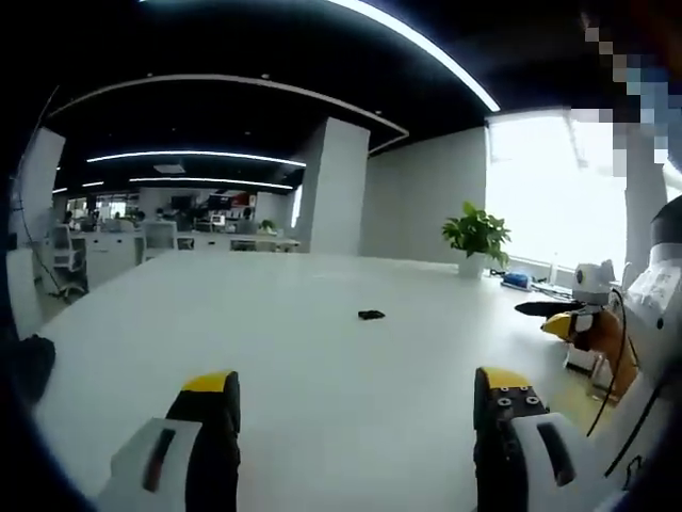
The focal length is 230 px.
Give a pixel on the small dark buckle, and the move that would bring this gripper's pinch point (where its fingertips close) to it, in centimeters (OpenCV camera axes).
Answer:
(371, 315), offset (3.6, 2.7, 23.7)

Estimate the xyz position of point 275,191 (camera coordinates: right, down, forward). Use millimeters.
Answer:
(-1849, -1870, 5100)

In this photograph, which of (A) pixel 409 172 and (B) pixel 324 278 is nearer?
(B) pixel 324 278

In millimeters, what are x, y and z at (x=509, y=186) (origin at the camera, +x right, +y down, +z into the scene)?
(1770, -908, 1933)

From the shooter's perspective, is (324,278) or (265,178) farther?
(265,178)

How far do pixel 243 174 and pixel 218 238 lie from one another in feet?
11.683

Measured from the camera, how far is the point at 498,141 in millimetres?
1954

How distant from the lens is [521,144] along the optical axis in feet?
5.557

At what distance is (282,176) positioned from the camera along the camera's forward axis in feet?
17.404

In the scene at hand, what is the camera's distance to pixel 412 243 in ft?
10.263

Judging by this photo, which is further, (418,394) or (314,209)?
(314,209)

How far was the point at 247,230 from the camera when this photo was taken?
4.291m

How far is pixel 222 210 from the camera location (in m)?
4.633

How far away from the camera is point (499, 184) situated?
204.4 cm

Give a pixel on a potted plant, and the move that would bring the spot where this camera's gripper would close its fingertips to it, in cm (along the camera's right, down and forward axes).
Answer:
(475,237), offset (58.6, -19.2, 80.8)

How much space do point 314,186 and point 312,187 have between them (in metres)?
0.067

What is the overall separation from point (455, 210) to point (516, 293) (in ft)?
6.863

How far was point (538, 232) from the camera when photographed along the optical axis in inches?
66.86

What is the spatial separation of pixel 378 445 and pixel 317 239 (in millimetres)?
3044

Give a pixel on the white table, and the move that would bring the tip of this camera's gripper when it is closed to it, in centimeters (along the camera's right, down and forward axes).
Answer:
(320, 373), offset (-2.6, 4.9, 7.0)
